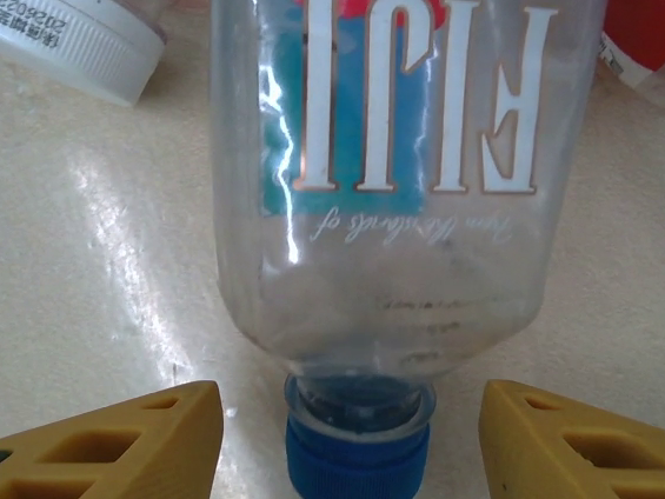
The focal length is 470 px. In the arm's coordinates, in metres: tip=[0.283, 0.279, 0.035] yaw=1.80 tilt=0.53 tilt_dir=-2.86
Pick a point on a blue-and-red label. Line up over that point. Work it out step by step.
Blue-and-red label: at (380, 157)
Where the gripper would land: (351, 402)
Error right in the picture: about 0.006 m
Error up in the picture: about 0.042 m
Picture right, in the arm's axes = (cos(yaw), sin(yaw)) = (cos(1.80), sin(1.80)) = (-0.227, 0.974)
Picture up, in the arm's axes = (-sin(yaw), cos(yaw)) = (-0.974, -0.227)
Move = error right * picture right + error up * picture up = 0.006 * (-0.227, 0.974) + 0.042 * (-0.974, -0.227) = (-0.042, -0.004) m
Target = tip + move = (0.283, 0.279) + (-0.042, -0.004) = (0.241, 0.275) m
Distance to move = sqrt((-0.042)^2 + (-0.004)^2) = 0.042 m
Already lined up (within 0.02 m)? 0.042 >= 0.02, so no
